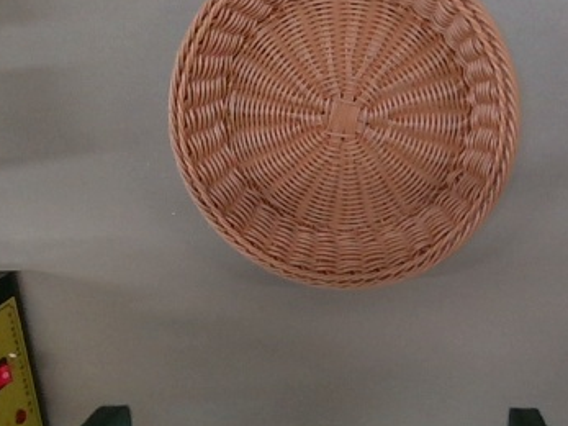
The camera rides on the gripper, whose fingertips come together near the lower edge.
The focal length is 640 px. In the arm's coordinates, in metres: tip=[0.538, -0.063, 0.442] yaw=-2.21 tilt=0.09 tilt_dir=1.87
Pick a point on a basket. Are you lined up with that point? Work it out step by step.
Basket: pixel (344, 112)
Spot straight below the gripper: (380, 161)
Offset right in the picture ≈ -0.032 m
Offset up in the picture ≈ 0.045 m
Picture right, in the arm's axes = (cos(yaw), sin(yaw)) = (cos(-2.21), sin(-2.21)) = (-0.597, -0.803)
Picture up, in the arm's axes = (-sin(yaw), cos(yaw)) = (0.803, -0.597)
Move = offset right × picture right + offset up × picture up = -0.032 × (-0.597, -0.803) + 0.045 × (0.803, -0.597) = (0.055, -0.001) m
Goal = tip + move = (0.538, -0.063) + (0.055, -0.001) = (0.593, -0.064) m
Distance to move = √(0.055² + (-0.001)²) = 0.055 m
Lined up (within 0.02 m)? 0.055 ≥ 0.02, so no
